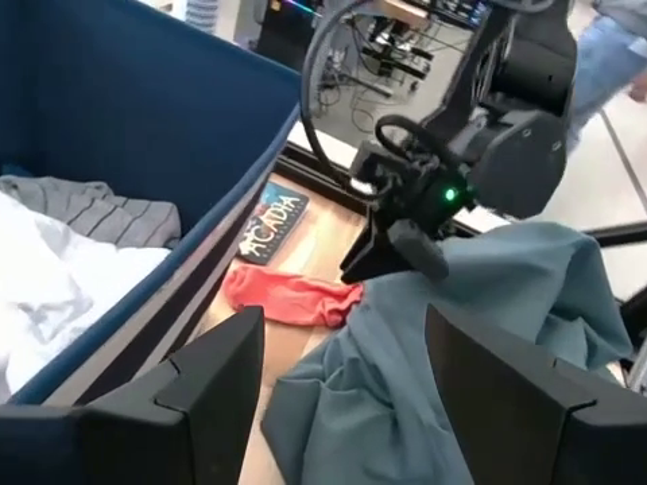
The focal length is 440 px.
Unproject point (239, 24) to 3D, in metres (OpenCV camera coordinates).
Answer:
(-0.455, -1.170, 2.323)

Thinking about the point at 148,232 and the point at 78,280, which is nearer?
the point at 78,280

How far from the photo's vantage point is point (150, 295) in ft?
0.49

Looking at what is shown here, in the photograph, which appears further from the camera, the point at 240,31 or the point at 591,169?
the point at 591,169

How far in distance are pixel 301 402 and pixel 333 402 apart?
1.48 inches

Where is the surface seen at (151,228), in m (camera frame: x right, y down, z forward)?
(-0.148, -0.012, 0.368)

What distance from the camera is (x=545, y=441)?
0.206 feet

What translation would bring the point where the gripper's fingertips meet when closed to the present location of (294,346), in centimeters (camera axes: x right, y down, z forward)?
(-3.5, 8.9, 34.6)

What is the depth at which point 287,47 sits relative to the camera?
222.1 centimetres

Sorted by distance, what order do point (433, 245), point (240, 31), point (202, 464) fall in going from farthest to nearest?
point (240, 31) → point (433, 245) → point (202, 464)

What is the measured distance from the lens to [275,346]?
44.8 cm

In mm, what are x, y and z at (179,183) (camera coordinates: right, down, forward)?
(-125, -51, 373)

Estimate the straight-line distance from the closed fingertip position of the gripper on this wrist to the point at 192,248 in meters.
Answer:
0.08

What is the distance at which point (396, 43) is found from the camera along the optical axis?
3.04 meters

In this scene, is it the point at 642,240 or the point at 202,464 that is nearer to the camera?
the point at 202,464

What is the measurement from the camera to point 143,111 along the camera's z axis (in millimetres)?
349

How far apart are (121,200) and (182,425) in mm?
372

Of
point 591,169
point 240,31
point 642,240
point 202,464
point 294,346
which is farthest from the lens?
point 591,169

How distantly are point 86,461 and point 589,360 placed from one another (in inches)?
19.39

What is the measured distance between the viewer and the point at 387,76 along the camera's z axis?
3151 mm

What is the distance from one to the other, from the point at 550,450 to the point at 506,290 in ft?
1.28

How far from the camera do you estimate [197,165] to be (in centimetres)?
35.8

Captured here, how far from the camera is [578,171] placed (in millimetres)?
2971

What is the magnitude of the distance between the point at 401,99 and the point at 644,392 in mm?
2694

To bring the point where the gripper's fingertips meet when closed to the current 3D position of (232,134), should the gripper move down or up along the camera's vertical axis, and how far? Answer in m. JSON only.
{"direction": "up", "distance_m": 0.104}

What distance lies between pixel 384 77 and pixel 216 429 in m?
3.32

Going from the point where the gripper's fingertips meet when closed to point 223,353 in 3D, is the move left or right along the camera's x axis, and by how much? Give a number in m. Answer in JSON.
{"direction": "left", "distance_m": 0.022}
